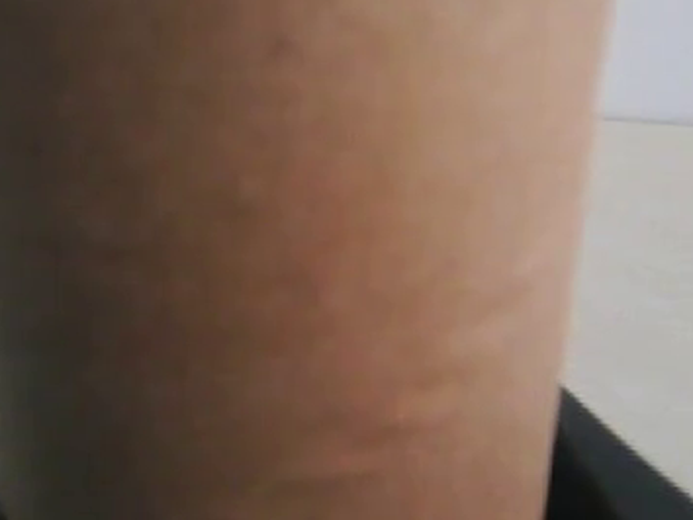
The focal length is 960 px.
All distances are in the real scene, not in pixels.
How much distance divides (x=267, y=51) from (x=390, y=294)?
1.9cm

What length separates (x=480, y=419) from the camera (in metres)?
0.075

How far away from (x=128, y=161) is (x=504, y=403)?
38 millimetres

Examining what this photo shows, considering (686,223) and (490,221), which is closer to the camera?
(490,221)

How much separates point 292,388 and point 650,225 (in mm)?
363

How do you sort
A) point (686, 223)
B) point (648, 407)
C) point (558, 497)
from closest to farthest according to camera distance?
point (558, 497) < point (648, 407) < point (686, 223)

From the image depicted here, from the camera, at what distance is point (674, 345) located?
352 millimetres

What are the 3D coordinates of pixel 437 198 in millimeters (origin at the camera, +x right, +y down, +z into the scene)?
(6, -4, 62)

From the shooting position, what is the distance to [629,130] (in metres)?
0.457

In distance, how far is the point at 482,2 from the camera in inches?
2.23

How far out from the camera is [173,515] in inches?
2.73

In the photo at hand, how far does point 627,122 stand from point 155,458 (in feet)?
1.411

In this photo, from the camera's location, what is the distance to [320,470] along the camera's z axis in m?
0.069

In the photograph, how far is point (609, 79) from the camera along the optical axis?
0.450 metres

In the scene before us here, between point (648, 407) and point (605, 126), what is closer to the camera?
point (648, 407)

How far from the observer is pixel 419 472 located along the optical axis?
73 millimetres

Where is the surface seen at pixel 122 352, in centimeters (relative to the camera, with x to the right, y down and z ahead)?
(-1.4, 0.6, 6.2)

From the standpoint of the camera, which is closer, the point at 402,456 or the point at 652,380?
the point at 402,456

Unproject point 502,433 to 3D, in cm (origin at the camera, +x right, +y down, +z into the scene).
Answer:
(1.2, 1.4, 7.9)

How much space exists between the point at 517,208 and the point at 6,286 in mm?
34

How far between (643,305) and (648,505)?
29.1 centimetres

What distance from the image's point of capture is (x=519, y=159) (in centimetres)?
6.5

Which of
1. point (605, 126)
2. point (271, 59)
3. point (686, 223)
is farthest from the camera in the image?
point (605, 126)
